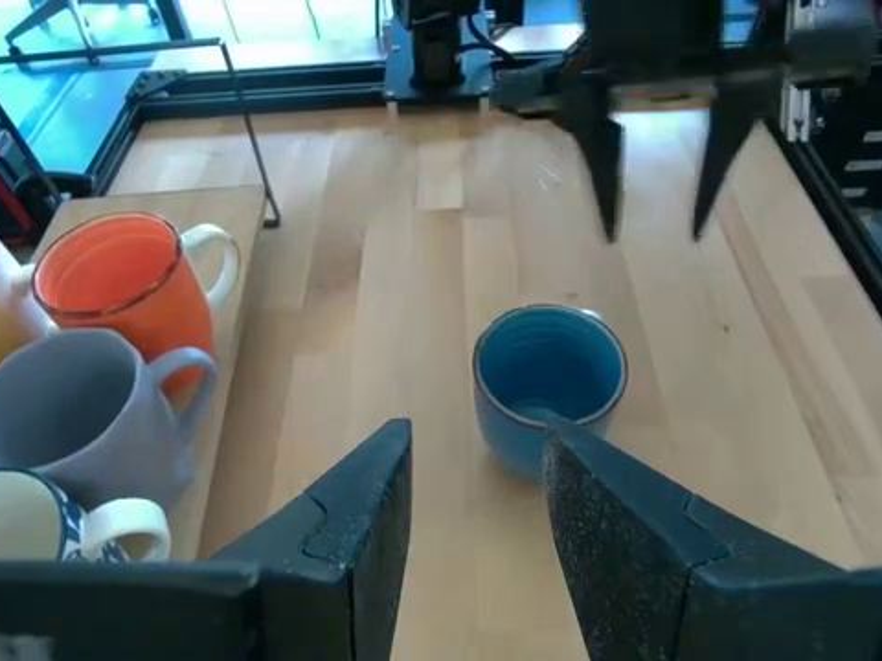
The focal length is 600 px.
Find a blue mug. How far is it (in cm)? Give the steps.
Location: (548, 355)
Opposite edges: (480, 426), (612, 333)
Span in pixels = √((612 − 480)² + (426 − 333)²) = 161 px
Physical span ≈ 9.6 cm
Distance from the camera = focal length × physical span ÷ span in pixels = 600 × 9.6 ÷ 161 = 35.8 cm
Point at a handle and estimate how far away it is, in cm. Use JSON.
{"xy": [127, 516], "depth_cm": 26.2}
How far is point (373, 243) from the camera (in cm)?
56.2
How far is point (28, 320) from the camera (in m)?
0.39
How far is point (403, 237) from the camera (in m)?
0.56
